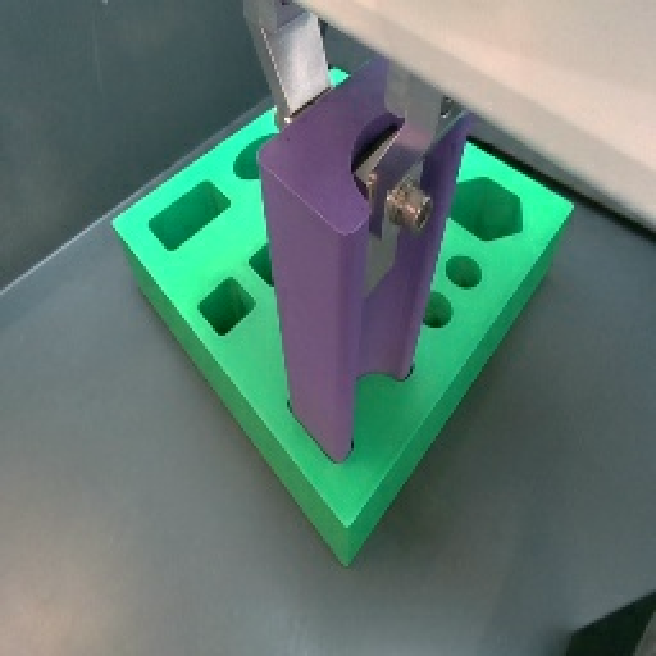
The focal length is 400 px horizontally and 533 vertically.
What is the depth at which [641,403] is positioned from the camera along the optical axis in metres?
0.253

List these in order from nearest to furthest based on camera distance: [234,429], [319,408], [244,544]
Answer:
[319,408] < [244,544] < [234,429]

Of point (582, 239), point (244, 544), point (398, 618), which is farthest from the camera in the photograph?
point (582, 239)

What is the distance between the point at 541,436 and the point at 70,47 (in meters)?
0.404

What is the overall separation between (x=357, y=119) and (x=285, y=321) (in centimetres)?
6.2

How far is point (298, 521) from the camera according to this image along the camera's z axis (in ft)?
0.743

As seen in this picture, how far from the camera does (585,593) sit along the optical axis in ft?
0.668

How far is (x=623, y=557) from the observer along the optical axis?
21.1 cm

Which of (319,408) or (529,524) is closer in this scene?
(319,408)

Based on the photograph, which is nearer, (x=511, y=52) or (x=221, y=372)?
(x=511, y=52)

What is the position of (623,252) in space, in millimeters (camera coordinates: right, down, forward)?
(242, -45, 316)

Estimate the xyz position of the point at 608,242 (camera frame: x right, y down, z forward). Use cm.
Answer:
(23.4, -5.2, 32.2)

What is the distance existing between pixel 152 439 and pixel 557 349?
276 mm

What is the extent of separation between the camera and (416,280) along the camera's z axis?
0.561 feet

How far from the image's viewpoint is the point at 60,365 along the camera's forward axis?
28.4 centimetres

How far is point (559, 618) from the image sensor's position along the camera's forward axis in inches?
7.82

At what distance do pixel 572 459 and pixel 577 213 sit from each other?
181 mm

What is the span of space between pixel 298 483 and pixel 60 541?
0.466 feet

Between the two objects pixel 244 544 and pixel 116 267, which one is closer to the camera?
pixel 244 544

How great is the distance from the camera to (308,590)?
209mm

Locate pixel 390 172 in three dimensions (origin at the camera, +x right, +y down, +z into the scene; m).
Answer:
(0.020, -0.034, 0.117)

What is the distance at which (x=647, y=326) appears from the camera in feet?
0.923

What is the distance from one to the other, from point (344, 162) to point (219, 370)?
0.457 feet
